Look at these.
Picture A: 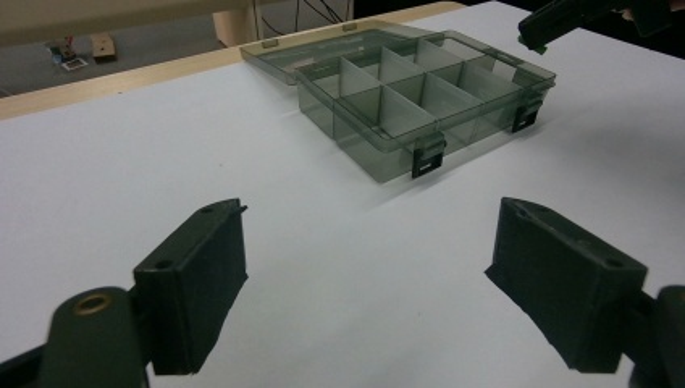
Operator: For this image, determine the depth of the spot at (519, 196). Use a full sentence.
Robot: Seen from the camera, the spot at (519, 196) lies at a depth of 25.7 centimetres.
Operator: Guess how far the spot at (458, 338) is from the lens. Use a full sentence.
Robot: From where the picture was taken, the spot at (458, 338) is about 17.9 centimetres away.
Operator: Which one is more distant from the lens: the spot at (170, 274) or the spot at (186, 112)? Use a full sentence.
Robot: Out of the spot at (170, 274) and the spot at (186, 112), the one further from the camera is the spot at (186, 112).
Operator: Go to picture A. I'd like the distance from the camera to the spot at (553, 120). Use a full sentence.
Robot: The range from the camera to the spot at (553, 120) is 33.5 centimetres.
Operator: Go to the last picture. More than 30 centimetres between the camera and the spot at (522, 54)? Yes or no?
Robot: Yes
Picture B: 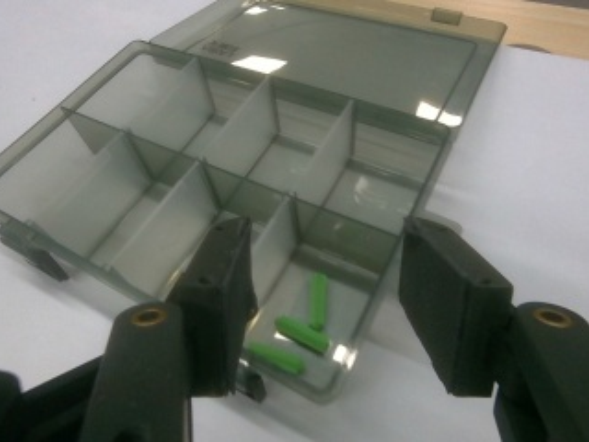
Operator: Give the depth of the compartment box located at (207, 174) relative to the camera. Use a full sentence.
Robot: The distance between the lens and the compartment box located at (207, 174) is 19.0 centimetres.
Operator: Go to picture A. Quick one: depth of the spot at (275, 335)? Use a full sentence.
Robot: From the lens, the spot at (275, 335) is about 17.7 centimetres away.
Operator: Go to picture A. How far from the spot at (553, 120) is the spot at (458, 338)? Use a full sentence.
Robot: The spot at (553, 120) lies at a distance from the spot at (458, 338) of about 25.7 centimetres.
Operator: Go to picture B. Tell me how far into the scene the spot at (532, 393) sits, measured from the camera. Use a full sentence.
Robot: The spot at (532, 393) sits 5.7 centimetres from the camera.
